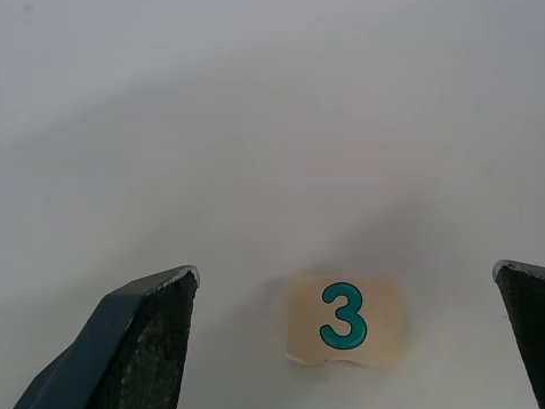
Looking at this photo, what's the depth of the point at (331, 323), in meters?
I'd estimate 0.13 m.
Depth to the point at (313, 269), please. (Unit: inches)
Maybe 6 in.
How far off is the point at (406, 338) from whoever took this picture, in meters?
Around 0.13 m.
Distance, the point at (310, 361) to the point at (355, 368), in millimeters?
14 mm or so.
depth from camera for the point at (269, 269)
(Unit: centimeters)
Depth: 14 cm.
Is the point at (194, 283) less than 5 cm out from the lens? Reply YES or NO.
NO.
